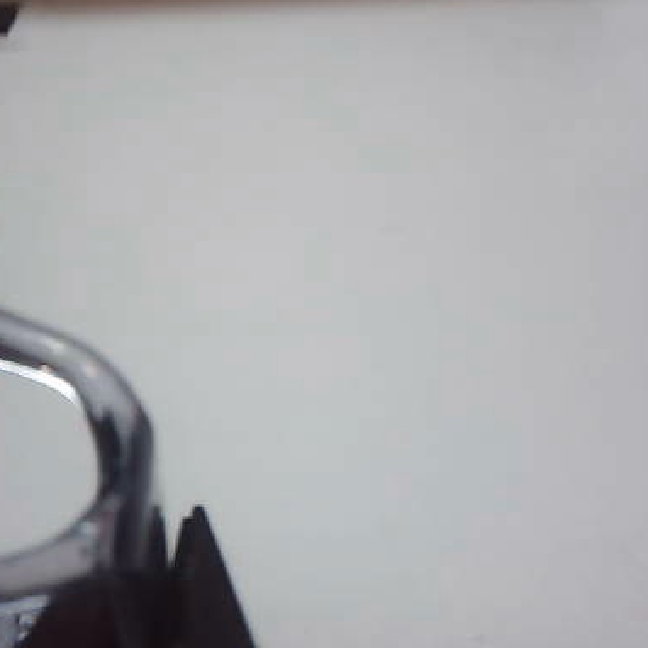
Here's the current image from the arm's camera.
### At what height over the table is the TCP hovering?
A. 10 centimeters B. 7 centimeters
A.

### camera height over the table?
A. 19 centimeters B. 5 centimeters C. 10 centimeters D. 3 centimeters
A.

